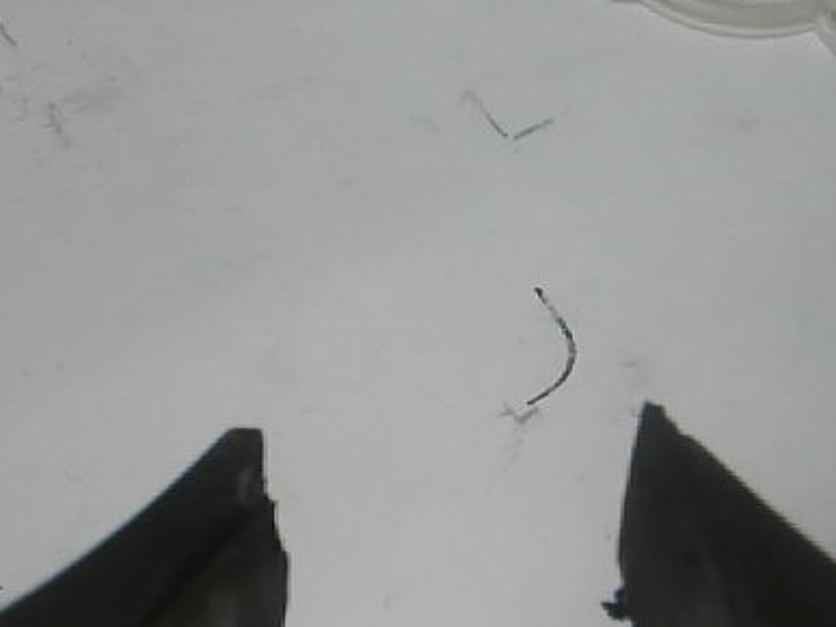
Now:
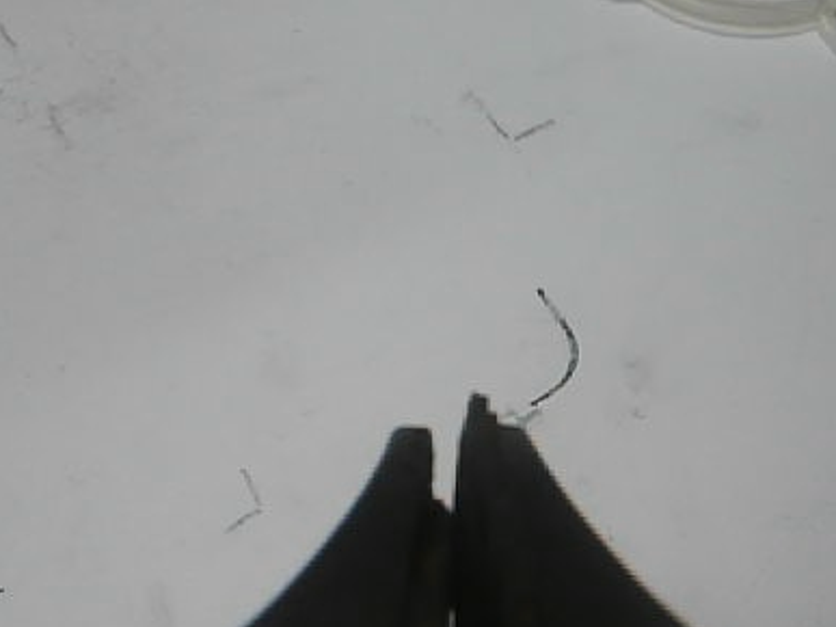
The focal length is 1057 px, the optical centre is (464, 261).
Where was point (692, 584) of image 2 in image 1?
hidden
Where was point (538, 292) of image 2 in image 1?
[536, 291]
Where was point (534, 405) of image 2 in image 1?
[531, 404]
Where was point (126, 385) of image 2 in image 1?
[124, 383]
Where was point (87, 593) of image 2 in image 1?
hidden
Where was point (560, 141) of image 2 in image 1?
[558, 141]
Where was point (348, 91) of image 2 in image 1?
[347, 91]
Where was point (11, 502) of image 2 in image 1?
[9, 500]
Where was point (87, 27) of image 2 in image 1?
[86, 25]
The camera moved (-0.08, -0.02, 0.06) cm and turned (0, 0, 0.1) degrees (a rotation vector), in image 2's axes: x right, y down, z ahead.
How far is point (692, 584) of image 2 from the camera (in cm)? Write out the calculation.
Same point in image 1: hidden, so can't triangulate
Depth by eye ≈ 31.0 cm
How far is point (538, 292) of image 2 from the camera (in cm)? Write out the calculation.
Same point in image 1: (536, 291)
Lens distortion: small
Without the rotation = (536, 291) rotated by (0, 0, -0.1) degrees = (536, 291)
Disparity in x = 536 − 538 = -2 px, too small to triangulate
Depth by eye ≈ 35.7 cm
